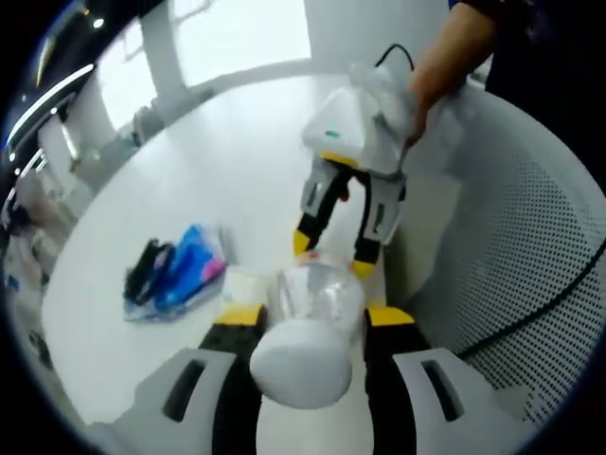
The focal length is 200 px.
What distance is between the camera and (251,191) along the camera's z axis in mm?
360

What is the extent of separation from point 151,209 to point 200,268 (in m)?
0.30

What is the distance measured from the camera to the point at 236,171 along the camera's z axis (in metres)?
0.42

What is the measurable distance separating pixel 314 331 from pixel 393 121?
0.12 metres

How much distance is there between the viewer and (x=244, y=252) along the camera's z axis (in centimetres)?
26.8

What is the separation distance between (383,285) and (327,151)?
16.8cm

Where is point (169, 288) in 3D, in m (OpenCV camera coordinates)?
(-0.187, 0.086, 0.207)

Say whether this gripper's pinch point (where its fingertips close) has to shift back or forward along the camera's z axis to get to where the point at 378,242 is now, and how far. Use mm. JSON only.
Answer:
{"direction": "forward", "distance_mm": 51}

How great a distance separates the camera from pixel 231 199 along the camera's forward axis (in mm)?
350

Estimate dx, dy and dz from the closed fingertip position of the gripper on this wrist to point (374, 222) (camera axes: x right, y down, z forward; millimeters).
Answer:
(59, -52, 50)

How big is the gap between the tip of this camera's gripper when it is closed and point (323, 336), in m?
0.05

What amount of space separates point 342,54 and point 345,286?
95.62 inches

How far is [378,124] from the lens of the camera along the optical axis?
110mm

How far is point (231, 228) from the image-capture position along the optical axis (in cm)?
30.1

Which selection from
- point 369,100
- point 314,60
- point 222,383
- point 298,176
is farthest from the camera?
point 314,60

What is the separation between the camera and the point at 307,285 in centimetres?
9.1

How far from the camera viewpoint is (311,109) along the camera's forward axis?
659 mm

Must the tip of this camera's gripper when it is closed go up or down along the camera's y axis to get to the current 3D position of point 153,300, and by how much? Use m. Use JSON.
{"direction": "down", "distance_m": 0.052}

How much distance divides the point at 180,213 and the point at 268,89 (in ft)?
3.89

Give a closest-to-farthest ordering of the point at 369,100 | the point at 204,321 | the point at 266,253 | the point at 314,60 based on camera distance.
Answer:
the point at 369,100, the point at 204,321, the point at 266,253, the point at 314,60

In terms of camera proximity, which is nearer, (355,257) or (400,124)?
(400,124)

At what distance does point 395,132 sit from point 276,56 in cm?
248.4

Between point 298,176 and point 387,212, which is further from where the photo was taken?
point 298,176

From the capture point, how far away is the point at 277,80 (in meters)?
1.46

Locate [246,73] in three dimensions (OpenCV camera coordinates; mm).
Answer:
(-780, -1819, 1858)

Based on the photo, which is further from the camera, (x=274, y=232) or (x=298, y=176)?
(x=298, y=176)

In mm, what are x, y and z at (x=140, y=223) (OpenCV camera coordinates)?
(-393, -1, 342)
